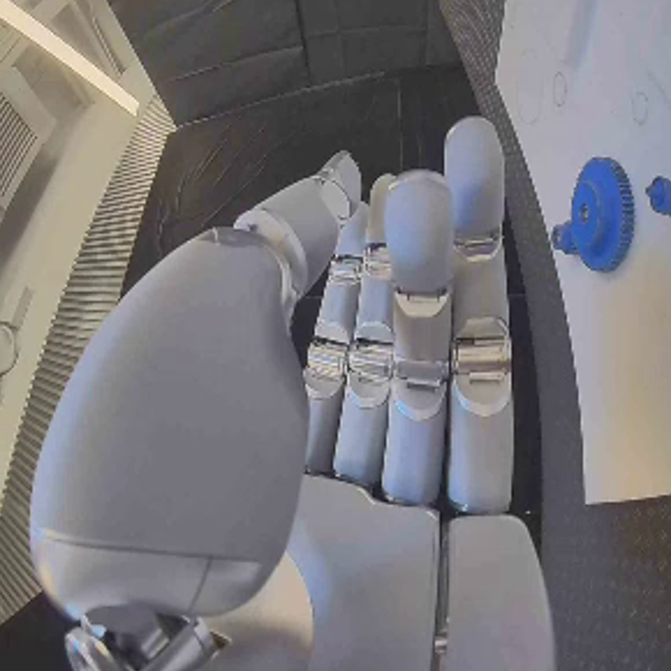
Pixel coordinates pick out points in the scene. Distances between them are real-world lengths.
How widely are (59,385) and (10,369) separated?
45.5cm

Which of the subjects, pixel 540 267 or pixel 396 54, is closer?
pixel 540 267

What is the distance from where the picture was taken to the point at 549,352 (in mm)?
270

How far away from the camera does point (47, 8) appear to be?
0.925m

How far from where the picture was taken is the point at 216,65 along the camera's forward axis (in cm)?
103.6

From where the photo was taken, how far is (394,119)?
0.970 meters

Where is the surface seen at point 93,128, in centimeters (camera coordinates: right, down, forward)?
(-157.9, -109.4, 145.7)

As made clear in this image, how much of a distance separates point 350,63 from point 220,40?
534 mm

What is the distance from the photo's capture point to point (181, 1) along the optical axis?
32.06 inches

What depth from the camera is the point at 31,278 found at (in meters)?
1.082

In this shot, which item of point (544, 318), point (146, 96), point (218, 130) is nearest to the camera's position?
point (544, 318)

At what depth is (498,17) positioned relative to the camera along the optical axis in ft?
0.919

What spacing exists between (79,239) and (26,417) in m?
0.705

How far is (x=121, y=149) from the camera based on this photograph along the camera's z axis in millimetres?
1274

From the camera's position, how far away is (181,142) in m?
1.162

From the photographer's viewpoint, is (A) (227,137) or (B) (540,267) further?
(A) (227,137)

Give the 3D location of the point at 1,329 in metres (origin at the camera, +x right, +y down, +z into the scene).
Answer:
(-1.701, 0.037, 1.004)

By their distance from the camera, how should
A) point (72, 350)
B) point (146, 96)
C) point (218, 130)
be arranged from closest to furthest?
point (72, 350)
point (218, 130)
point (146, 96)

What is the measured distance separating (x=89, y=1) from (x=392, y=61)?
2.539m

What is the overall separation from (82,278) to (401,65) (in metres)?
1.515

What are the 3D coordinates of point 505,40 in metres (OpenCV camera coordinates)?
(0.218, -0.266, 0.281)

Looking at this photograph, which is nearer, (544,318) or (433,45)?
(544,318)

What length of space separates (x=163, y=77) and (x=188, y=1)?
0.333 meters
